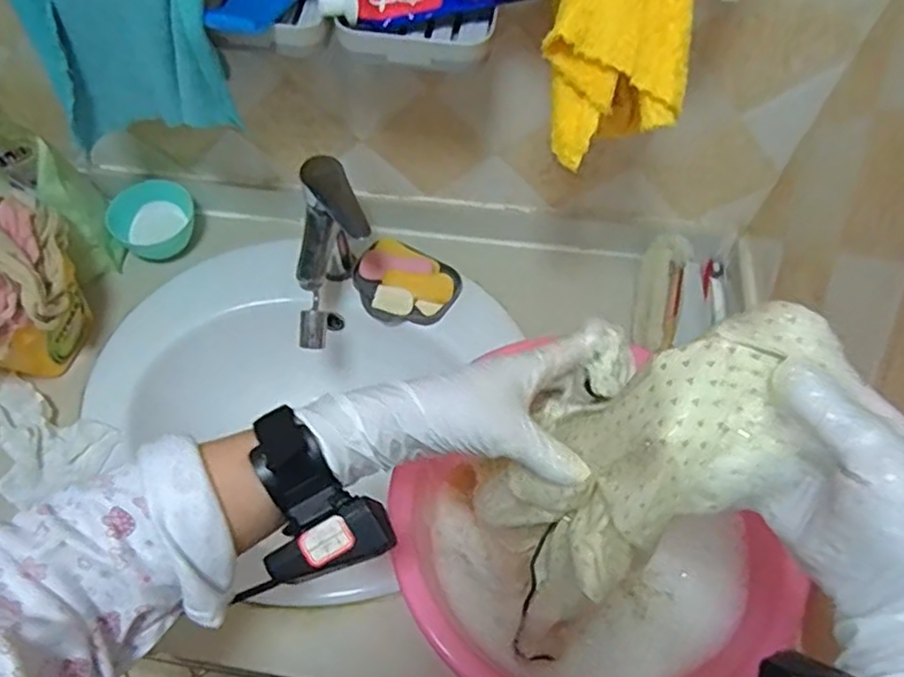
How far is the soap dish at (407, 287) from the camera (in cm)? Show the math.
Opposite edges: (357, 262), (449, 309)
Actual span ~ 12.1 cm
Span in pixels = sqrt((449 - 357)**2 + (309 - 262)**2) = 103 px
Focal length ~ 680 px
Depth = focal length * actual span / span in pixels = 680 * 12.1 / 103 = 79.9 cm
